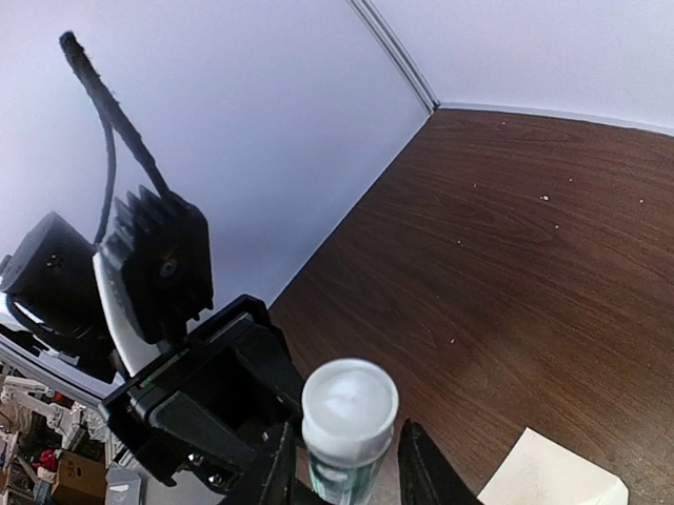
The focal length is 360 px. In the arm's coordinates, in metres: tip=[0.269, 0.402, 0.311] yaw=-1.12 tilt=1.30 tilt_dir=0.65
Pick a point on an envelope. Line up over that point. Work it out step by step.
Envelope: at (539, 473)
Going straight down, the gripper lands at: (531, 488)
Gap right in the picture ~ 0.011 m
Gap up in the picture ~ 0.013 m
Picture right, in the arm's axes = (cos(yaw), sin(yaw)) = (cos(-1.12), sin(-1.12)) = (0.436, -0.900)
Picture up, in the arm's axes = (-sin(yaw), cos(yaw)) = (0.900, 0.436)
Move = gap right * picture right + gap up * picture up = 0.011 * (0.436, -0.900) + 0.013 * (0.900, 0.436) = (0.016, -0.004) m
Target = tip + move = (0.269, 0.402) + (0.016, -0.004) = (0.285, 0.398) m
Distance to move = sqrt(0.016**2 + (-0.004)**2) = 0.016 m
Lined up before moving (within 0.02 m)? 0.016 < 0.02, so yes
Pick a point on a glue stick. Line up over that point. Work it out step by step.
Glue stick: at (350, 395)
Going straight down, the gripper lands at: (531, 488)
Gap right in the picture ~ 0.016 m, ignoring height (the point only appears left of the landing spot because of the viewpoint)
Gap up in the picture ~ 0.003 m
Picture right, in the arm's axes = (cos(yaw), sin(yaw)) = (cos(-1.12), sin(-1.12)) = (0.436, -0.900)
Picture up, in the arm's axes = (-sin(yaw), cos(yaw)) = (0.900, 0.436)
Move = gap right * picture right + gap up * picture up = 0.016 * (0.436, -0.900) + 0.003 * (0.900, 0.436) = (0.010, -0.013) m
Target = tip + move = (0.269, 0.402) + (0.010, -0.013) = (0.279, 0.389) m
Distance to move = sqrt(0.010**2 + (-0.013)**2) = 0.016 m
Lined up before moving (within 0.02 m)? 0.016 < 0.02, so yes
